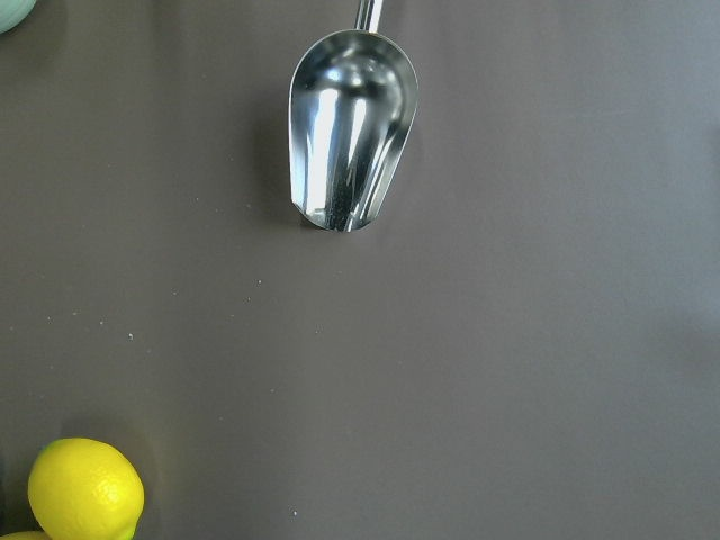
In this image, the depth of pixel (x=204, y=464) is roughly 41 cm.
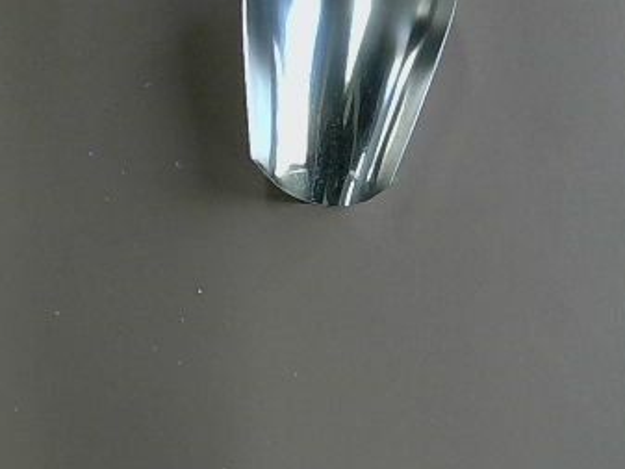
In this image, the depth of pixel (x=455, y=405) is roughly 40 cm.
